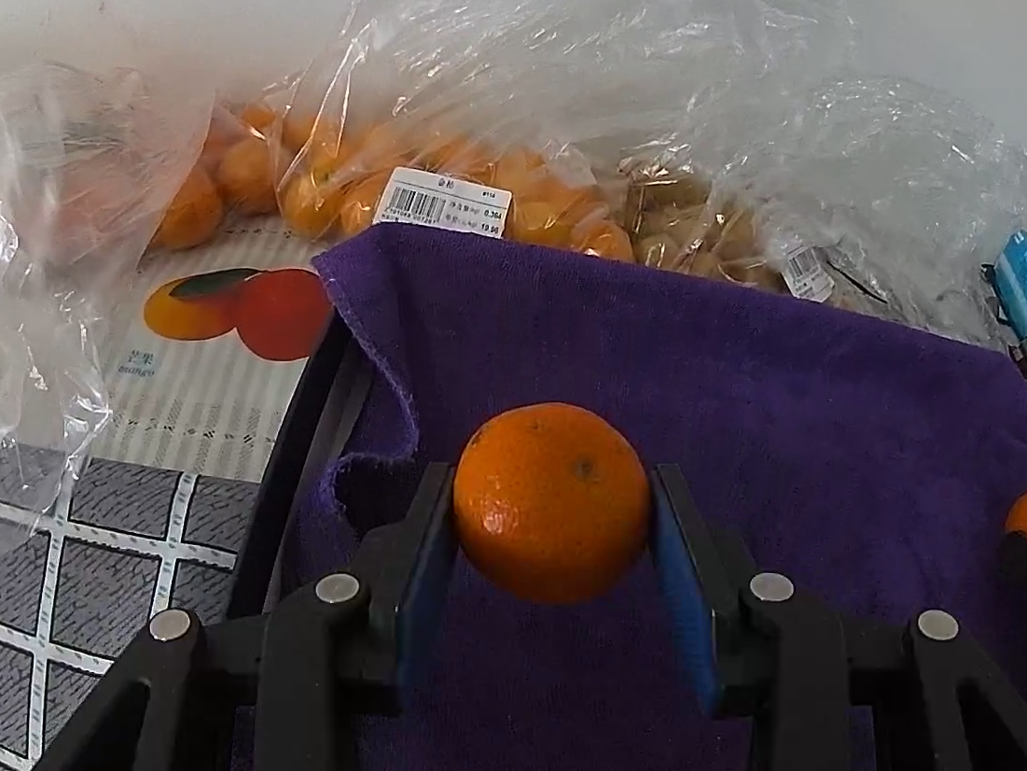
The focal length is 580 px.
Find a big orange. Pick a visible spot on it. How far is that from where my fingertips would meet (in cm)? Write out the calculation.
Where the fingertips would meet: at (552, 482), depth ≈ 13.1 cm
Big orange: at (548, 486), depth ≈ 9.8 cm
Ahead = object depth − fingertip depth = 9.8 − 13.1 = -3.3 cm
Right of the fingertips ≈ -0.1 cm
Down from the fingertips ≈ -0.8 cm
Straight-line distance = √(ahead² + right² + down²) = √((-3.3)² + (-0.1)² + (-0.8)²) = 3.4 cm
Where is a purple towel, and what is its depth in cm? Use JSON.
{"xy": [553, 756], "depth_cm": 11.8}
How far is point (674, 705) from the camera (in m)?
0.133
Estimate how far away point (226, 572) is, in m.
0.131
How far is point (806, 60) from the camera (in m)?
0.278
